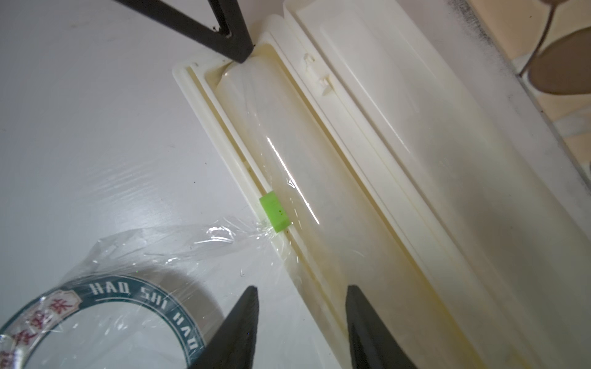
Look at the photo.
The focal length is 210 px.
TCP to the plastic wrap located at (136,309) along tool axis ... 49 millimeters.
the plastic wrap located at (136,309) left/right from fingers ... Left by 139 millimeters.
